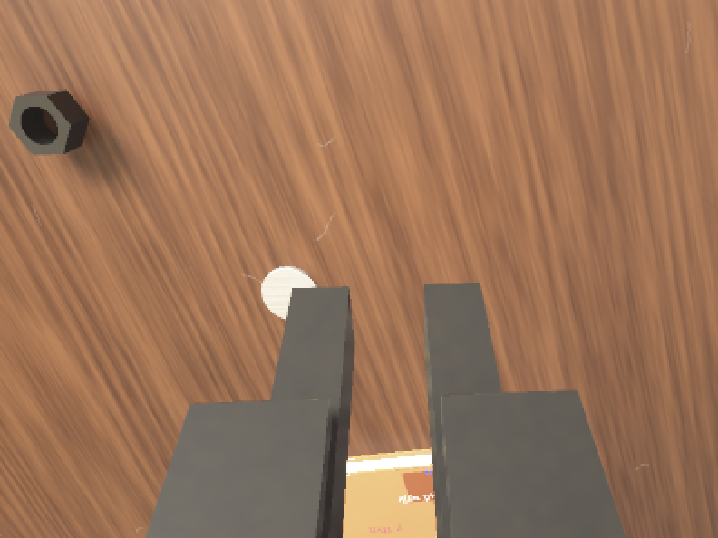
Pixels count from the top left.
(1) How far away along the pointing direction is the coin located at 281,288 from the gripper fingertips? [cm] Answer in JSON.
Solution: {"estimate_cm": 7.0}
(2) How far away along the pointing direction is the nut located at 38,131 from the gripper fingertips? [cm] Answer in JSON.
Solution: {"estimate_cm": 9.1}
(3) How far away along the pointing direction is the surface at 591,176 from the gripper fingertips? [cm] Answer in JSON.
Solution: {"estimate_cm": 6.5}
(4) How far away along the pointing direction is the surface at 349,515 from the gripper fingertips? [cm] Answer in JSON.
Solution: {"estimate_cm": 4.0}
